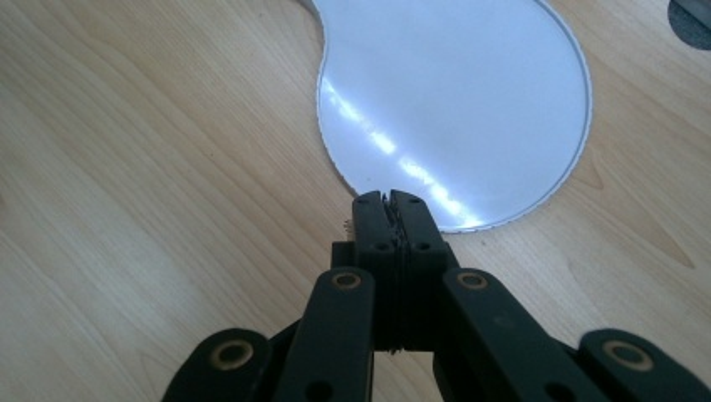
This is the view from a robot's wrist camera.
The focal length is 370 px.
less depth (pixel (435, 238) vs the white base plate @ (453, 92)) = Pixel (435, 238).
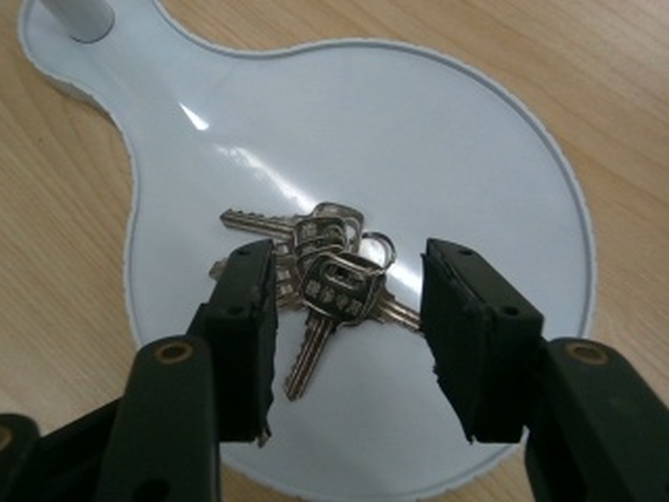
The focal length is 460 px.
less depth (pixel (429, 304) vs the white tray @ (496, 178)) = Pixel (429, 304).
